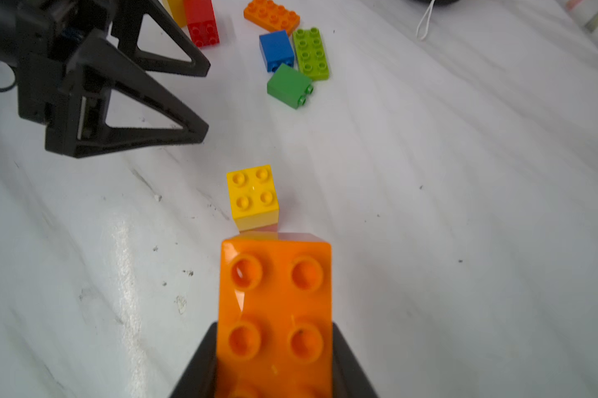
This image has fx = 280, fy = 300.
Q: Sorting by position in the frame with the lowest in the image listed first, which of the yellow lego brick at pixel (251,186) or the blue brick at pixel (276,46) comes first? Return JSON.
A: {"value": "the yellow lego brick"}
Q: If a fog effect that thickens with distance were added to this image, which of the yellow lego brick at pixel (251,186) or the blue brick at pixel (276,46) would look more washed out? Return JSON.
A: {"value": "the blue brick"}
